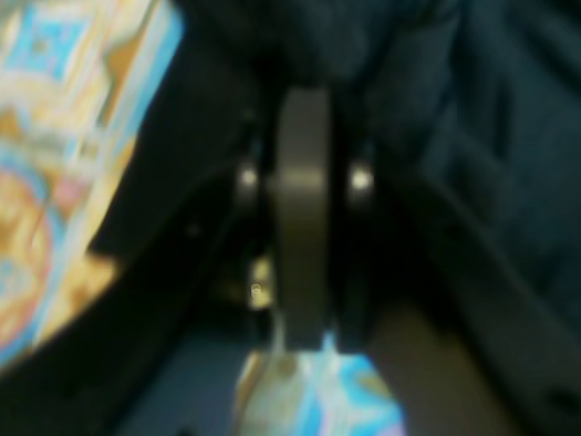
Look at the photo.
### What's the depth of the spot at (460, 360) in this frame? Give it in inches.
3

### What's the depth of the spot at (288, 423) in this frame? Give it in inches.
7

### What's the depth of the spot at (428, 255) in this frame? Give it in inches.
3

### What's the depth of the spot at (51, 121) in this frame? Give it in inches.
9

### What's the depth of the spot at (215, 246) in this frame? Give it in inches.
3

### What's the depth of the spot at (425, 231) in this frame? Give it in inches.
3

